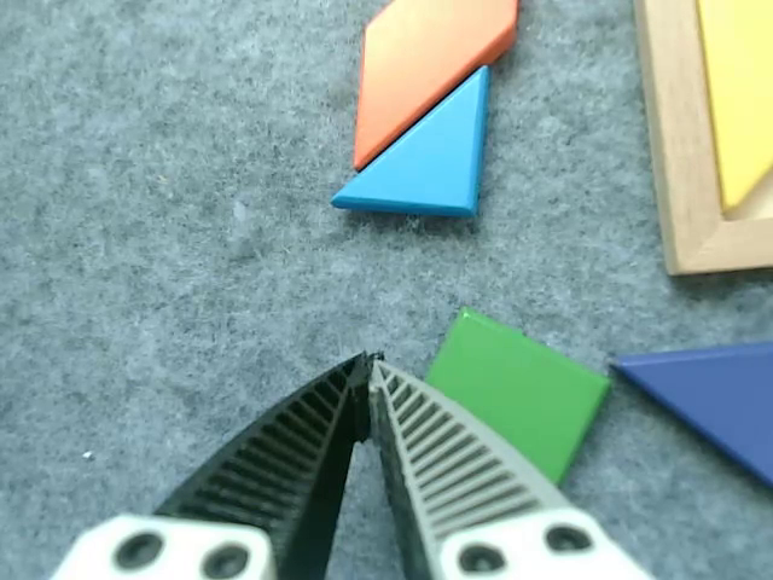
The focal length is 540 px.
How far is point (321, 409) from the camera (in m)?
0.111
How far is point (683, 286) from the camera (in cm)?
12.2
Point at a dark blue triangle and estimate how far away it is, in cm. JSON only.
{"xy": [718, 389], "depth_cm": 11.2}
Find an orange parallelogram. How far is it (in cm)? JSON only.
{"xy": [425, 45], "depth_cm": 12.6}
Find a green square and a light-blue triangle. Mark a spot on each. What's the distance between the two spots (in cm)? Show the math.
Green square: pixel (540, 399), depth ≈ 11.8 cm
Light-blue triangle: pixel (428, 174), depth ≈ 12.5 cm
Gap across the image ≈ 5.5 cm
Depth gap = 12.5 - 11.8 = 0.7 cm
Straight-line distance = √(gap across the image² + depth gap²) = √(5.5² + 0.7²) = 5.5 cm
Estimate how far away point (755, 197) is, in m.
0.115
